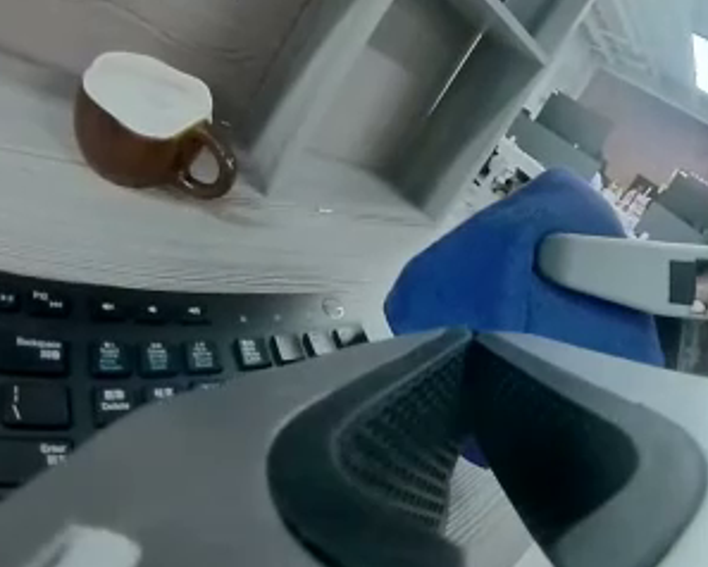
- In terms of distance to the camera, which is greater: the spot at pixel (334, 148) or the spot at pixel (570, 279)?
- The farther one is the spot at pixel (334, 148).
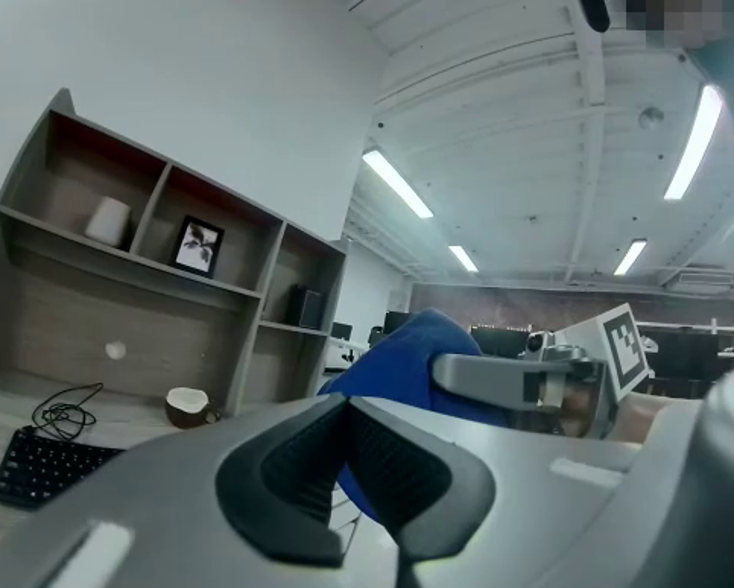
- In terms of distance to the camera, which is greater: the spot at pixel (484, 234) or the spot at pixel (160, 380)?
- The farther one is the spot at pixel (484, 234).
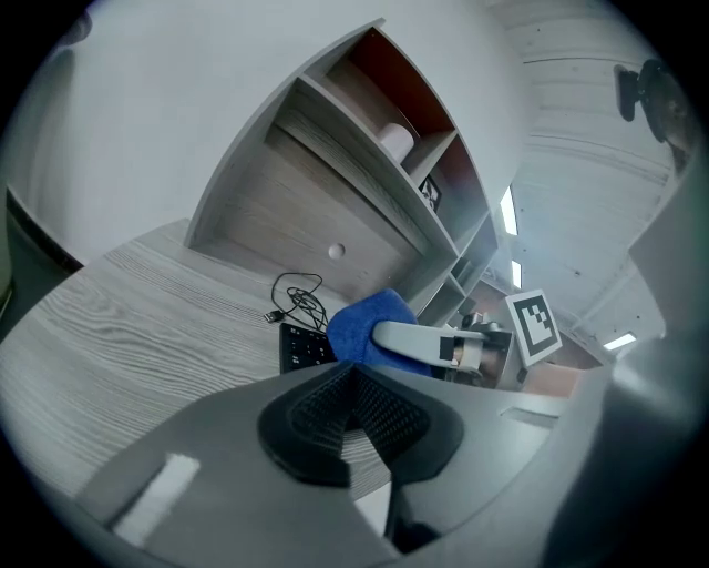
- In terms of distance to the camera, which is greater: the spot at pixel (334, 294) or the spot at pixel (495, 297)?
- The farther one is the spot at pixel (495, 297).
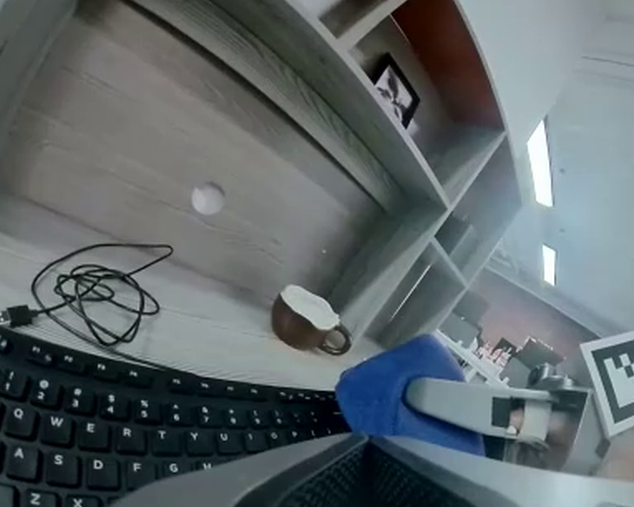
- In terms of distance to the camera, which is greater: the spot at pixel (153, 305) or the spot at pixel (364, 414)?
- The farther one is the spot at pixel (153, 305).
